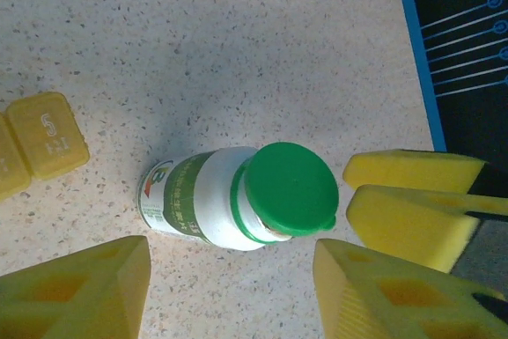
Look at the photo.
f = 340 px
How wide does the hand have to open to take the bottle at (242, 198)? I'd estimate 4.6 cm.
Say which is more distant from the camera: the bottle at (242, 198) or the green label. The green label is more distant.
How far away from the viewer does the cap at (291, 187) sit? It's roughly 13.7 cm from the lens.
